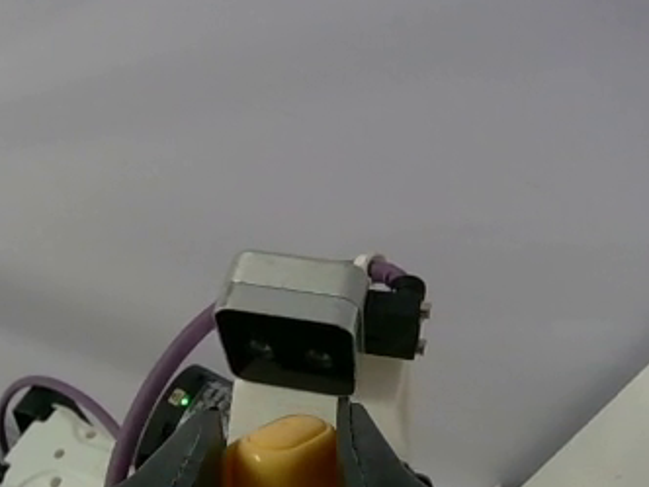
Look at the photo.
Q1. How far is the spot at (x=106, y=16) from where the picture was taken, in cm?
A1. Estimated at 70.5 cm.

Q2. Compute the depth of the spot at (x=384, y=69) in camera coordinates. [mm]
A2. 686 mm from the camera.

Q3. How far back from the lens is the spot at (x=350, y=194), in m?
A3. Close to 0.724 m.

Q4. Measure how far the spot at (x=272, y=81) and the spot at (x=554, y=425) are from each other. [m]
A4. Roughly 0.431 m in a straight line.

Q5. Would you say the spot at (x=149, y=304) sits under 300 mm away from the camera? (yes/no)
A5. no

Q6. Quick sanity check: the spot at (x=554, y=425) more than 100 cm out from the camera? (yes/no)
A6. no

